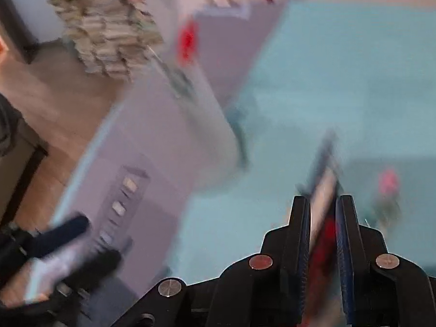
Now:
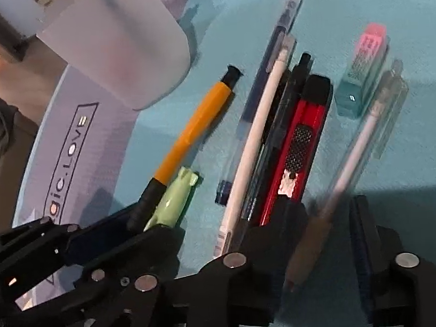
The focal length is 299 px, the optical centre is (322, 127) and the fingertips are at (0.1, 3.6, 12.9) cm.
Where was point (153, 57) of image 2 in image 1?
[209, 154]
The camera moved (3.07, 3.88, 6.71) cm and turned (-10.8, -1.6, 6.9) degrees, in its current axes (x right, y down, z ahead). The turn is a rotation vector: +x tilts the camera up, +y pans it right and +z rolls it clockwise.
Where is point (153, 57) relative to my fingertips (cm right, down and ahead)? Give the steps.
Match in image 1: (209, 154)
Lens distortion: too large to triangulate
Depth by eye: about 16.1 cm
Right of the camera: about -10.5 cm
Down from the camera: about -4.4 cm
From the fingertips = (right, down, depth) - fingertips = (-10.5, -4.4, 16.1) - (0.1, 3.6, 12.9) = (-10.6, -8.0, 3.2) cm
Between the fingers? no
